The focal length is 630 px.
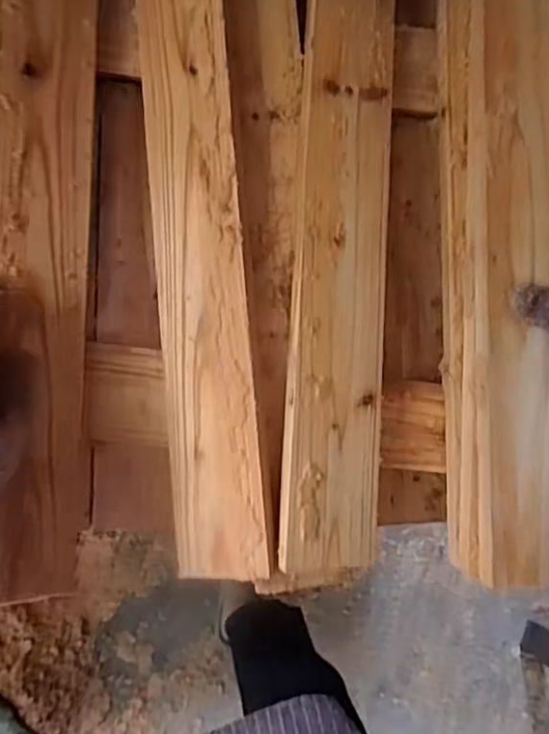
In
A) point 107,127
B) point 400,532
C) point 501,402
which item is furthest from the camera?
point 400,532

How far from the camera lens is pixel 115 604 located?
1.122 meters

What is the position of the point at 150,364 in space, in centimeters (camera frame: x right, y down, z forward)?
(-9.6, -0.3, 49.9)

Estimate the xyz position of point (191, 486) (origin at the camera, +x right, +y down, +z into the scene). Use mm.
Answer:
(-60, 87, 475)

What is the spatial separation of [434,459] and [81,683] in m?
0.871

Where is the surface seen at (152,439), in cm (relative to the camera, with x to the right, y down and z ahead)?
(-9.3, 5.5, 49.4)

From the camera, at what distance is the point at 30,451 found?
46.0 centimetres

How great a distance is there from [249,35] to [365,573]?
911 mm

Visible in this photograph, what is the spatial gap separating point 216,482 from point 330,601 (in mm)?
745

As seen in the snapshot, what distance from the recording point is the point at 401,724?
1.160 m

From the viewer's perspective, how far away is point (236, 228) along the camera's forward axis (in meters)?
0.452

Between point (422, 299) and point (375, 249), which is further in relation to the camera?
point (422, 299)

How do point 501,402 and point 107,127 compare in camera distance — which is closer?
point 501,402

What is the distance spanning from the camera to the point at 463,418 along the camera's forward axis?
489 mm

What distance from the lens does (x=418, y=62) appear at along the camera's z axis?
0.505 m

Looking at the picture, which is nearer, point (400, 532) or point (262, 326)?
point (262, 326)

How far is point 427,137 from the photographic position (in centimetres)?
52.1

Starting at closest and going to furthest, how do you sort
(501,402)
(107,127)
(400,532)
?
(501,402), (107,127), (400,532)

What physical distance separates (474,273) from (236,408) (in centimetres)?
20.7

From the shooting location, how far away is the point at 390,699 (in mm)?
1158

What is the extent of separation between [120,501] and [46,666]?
0.728 meters

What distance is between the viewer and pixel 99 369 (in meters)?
0.492

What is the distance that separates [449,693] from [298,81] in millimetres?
1102
